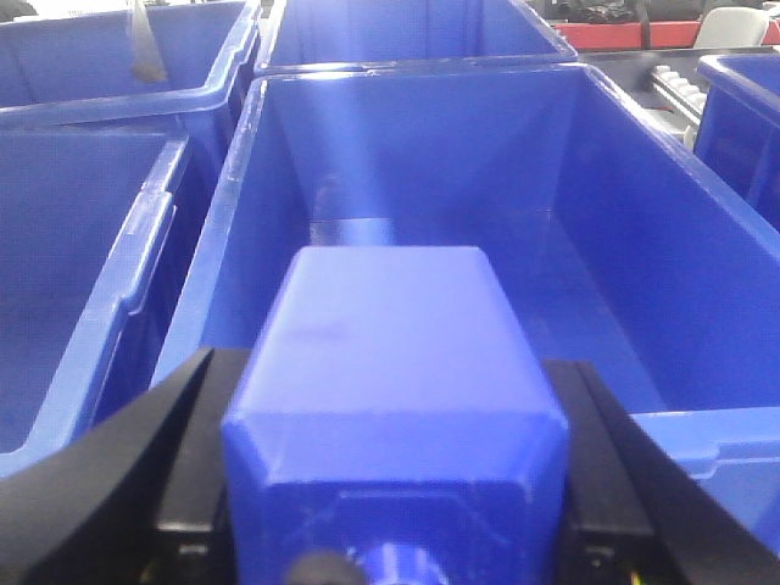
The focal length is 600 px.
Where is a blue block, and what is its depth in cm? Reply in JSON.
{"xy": [394, 419], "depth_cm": 7.5}
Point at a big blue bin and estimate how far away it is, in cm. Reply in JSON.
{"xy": [66, 73], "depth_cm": 81.2}
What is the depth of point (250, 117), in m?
0.538
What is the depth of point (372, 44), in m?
1.024
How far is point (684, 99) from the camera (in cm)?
96.0
